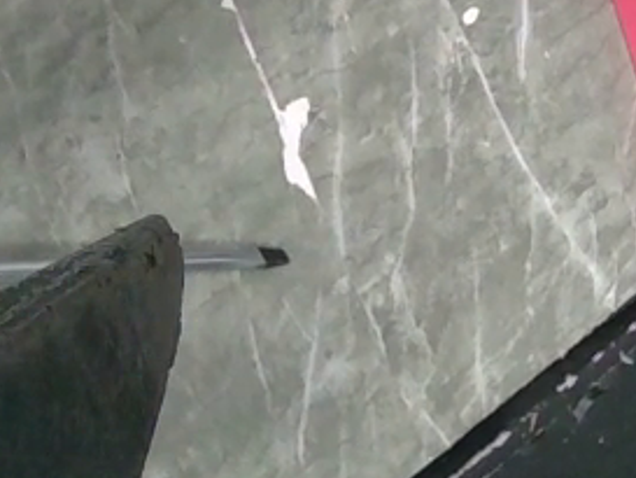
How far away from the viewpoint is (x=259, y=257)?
317 millimetres

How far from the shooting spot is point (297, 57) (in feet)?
1.059

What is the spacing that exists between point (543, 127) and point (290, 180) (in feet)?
0.354

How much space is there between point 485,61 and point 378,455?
142 mm

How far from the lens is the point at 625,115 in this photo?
1.294ft

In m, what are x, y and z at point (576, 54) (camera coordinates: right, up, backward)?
(0.101, 0.072, -0.379)

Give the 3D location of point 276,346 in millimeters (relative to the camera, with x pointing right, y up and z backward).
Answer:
(-11, -33, -327)

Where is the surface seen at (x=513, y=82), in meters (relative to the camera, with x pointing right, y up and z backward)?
(0.073, 0.058, -0.366)

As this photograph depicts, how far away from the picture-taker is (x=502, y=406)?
37.5 cm

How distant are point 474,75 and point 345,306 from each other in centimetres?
9.4

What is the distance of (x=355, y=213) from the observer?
0.338 metres

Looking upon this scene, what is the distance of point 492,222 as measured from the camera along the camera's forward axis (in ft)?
1.198

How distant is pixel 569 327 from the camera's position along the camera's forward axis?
1.265 feet

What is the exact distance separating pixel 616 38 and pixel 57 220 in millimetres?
225

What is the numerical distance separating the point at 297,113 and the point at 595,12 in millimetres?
139

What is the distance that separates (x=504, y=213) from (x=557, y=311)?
4.7 centimetres

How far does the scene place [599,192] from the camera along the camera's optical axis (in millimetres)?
390

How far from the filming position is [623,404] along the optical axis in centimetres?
40.2
